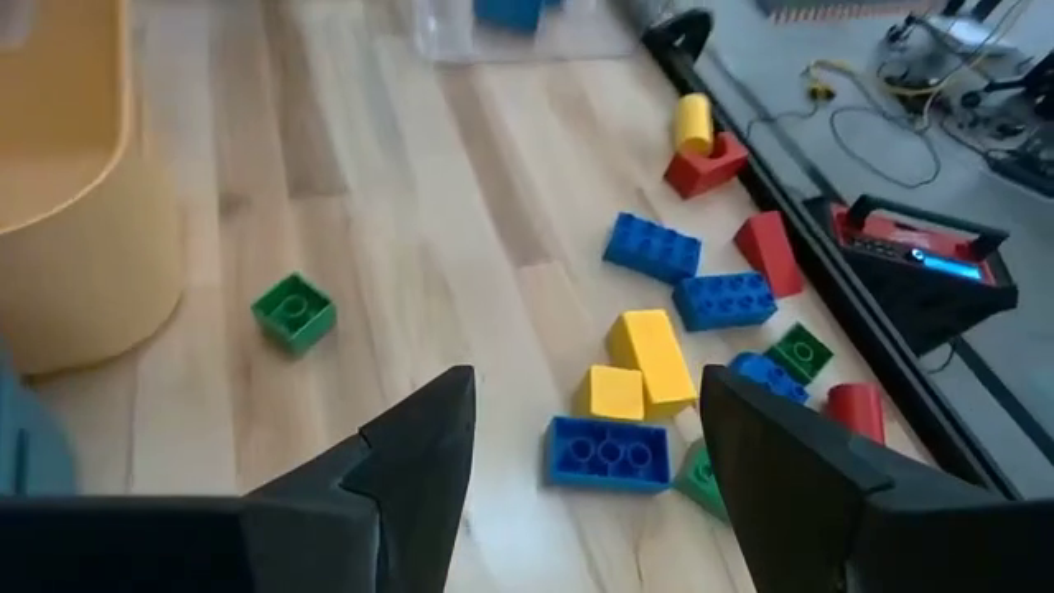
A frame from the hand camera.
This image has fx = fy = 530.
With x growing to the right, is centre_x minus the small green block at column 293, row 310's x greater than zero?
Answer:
yes
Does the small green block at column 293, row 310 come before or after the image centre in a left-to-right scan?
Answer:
before
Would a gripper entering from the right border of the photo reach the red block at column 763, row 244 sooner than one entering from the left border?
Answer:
yes
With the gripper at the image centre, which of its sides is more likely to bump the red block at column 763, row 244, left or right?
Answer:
right
